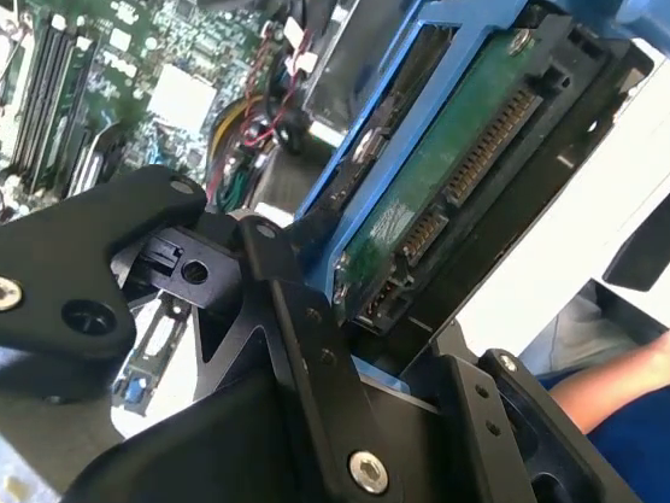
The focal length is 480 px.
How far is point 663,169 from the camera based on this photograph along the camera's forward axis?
0.463 m

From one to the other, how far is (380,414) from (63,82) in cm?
42.0

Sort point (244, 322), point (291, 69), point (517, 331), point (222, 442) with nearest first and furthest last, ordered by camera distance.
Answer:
1. point (222, 442)
2. point (244, 322)
3. point (291, 69)
4. point (517, 331)

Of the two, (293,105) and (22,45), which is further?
(22,45)

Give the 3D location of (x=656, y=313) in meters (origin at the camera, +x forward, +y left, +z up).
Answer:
(0.673, -0.465, -0.089)

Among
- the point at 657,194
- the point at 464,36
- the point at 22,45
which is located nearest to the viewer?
the point at 464,36

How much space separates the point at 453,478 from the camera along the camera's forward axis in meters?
0.077

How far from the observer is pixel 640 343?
0.923m

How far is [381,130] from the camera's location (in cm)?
15.2

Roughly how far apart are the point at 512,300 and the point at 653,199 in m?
0.174

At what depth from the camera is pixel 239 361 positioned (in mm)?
88

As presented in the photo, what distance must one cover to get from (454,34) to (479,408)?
4.00 inches

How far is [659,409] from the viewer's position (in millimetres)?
778

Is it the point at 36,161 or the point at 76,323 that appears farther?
the point at 36,161

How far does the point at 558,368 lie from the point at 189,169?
2.590 feet

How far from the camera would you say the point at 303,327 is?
81mm

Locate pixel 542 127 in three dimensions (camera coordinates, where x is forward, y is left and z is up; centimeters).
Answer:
(9.2, -4.1, 2.4)

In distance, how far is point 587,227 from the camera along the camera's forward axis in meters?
0.491

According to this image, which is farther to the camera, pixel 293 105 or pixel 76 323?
pixel 293 105

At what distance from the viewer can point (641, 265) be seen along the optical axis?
24.78 inches

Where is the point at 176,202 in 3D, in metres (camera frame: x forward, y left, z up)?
(0.097, 0.032, 0.010)

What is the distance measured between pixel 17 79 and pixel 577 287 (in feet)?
1.897

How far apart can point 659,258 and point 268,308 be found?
0.699 metres
